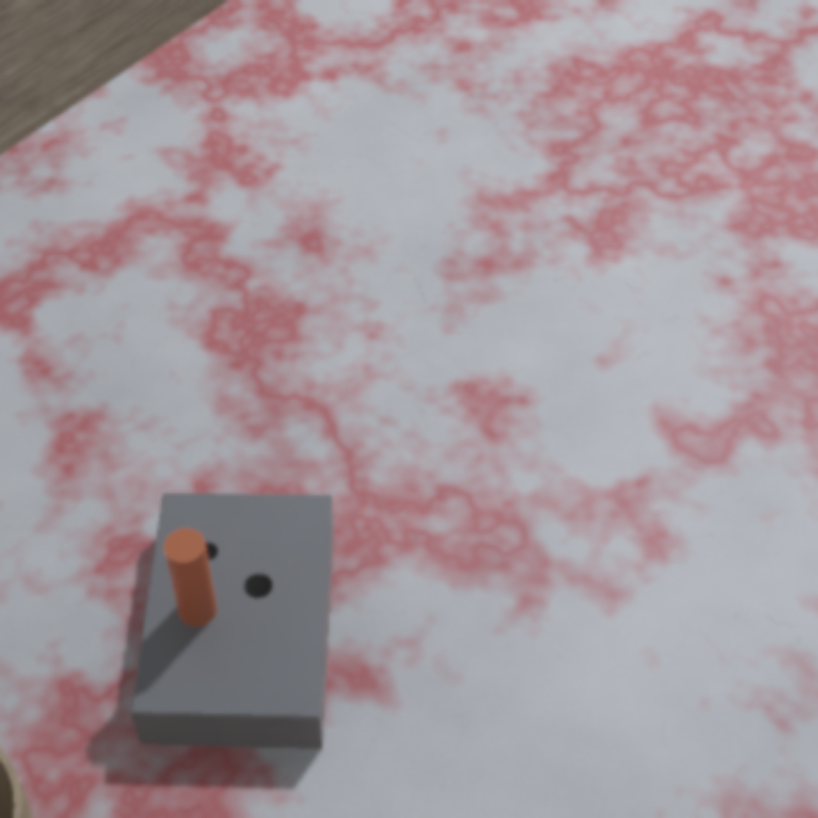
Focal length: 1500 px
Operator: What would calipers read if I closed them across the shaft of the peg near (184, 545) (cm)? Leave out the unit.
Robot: 1.1
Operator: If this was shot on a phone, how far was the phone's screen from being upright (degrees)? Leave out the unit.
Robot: 51
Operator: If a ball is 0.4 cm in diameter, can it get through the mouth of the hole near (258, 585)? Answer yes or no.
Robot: yes
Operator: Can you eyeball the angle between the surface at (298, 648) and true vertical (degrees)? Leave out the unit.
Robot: 90
